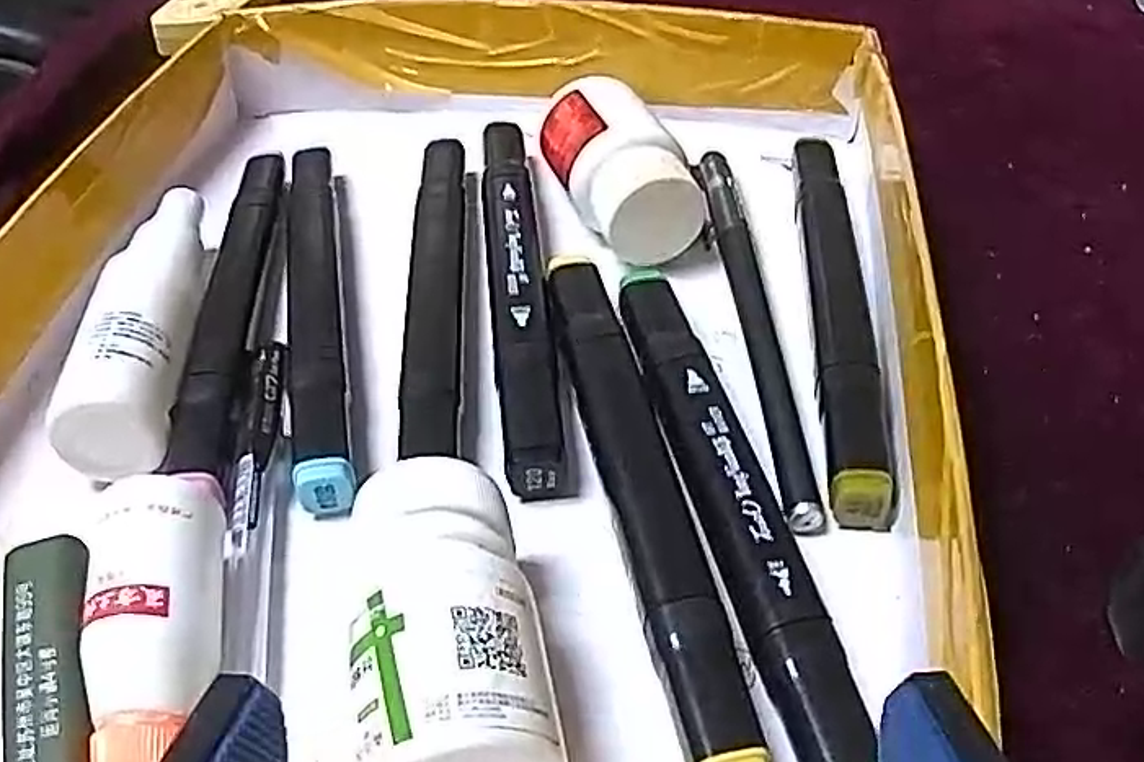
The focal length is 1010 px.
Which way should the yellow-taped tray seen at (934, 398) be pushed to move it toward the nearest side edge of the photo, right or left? right
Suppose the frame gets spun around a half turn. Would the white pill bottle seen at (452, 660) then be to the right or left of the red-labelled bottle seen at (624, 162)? right
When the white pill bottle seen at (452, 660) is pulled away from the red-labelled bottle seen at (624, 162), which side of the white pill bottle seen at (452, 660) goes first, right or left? left
